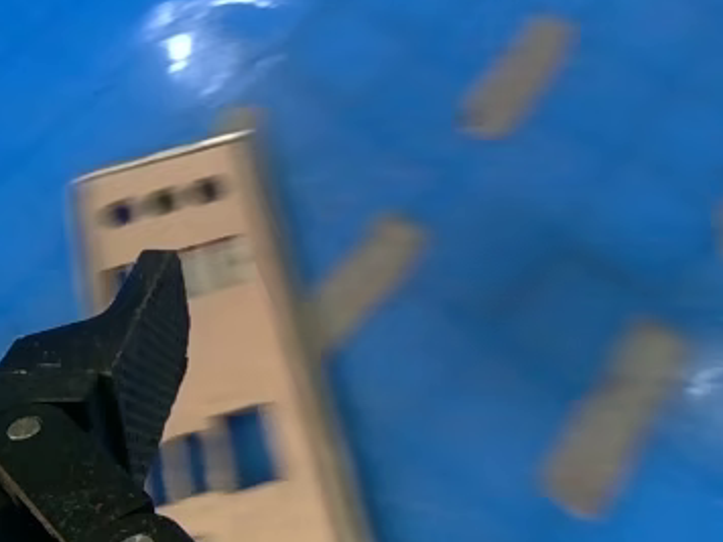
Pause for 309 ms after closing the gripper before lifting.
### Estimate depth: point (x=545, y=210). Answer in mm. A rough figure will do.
237

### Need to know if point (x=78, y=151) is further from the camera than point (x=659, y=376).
Yes

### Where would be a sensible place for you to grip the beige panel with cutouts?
By its outer edge

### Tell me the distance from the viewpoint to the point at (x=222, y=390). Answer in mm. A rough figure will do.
221

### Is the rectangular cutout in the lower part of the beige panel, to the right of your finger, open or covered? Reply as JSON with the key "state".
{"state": "open"}

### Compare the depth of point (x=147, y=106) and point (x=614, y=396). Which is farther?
point (x=147, y=106)

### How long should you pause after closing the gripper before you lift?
You should pause for 309 ms.

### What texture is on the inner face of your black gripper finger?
Fine ridges

